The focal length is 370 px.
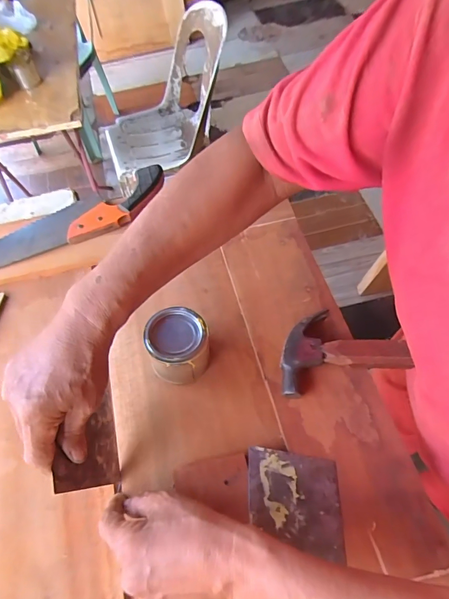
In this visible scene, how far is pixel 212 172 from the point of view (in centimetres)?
34.9

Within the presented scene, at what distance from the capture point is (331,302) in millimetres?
497

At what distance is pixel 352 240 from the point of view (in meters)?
1.720

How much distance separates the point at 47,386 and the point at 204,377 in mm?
198

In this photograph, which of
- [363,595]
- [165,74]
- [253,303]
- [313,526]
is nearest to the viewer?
[363,595]

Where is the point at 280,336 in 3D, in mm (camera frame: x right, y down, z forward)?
(68, 48, 462)

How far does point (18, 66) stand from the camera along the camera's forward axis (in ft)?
3.239

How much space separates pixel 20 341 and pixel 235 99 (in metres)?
2.099

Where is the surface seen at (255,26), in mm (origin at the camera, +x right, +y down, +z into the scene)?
(178, -1622, 2426)

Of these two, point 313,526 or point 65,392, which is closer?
point 65,392

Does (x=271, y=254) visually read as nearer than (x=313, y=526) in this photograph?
No

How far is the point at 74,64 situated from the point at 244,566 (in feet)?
4.087

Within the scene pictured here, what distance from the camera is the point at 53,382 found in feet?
0.966

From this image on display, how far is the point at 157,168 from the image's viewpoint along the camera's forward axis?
59.6cm

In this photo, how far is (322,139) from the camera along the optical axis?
30.6 centimetres

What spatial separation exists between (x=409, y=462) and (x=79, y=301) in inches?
14.27

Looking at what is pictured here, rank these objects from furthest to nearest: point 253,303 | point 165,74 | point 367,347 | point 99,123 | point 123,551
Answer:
point 165,74, point 99,123, point 253,303, point 367,347, point 123,551

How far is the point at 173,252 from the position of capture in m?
0.344

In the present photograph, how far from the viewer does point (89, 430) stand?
1.229 ft

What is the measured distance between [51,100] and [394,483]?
3.723 ft

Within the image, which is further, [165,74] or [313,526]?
[165,74]

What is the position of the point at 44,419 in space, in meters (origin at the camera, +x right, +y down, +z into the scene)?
(-0.148, 0.099, 0.292)

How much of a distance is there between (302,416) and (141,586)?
0.740 ft
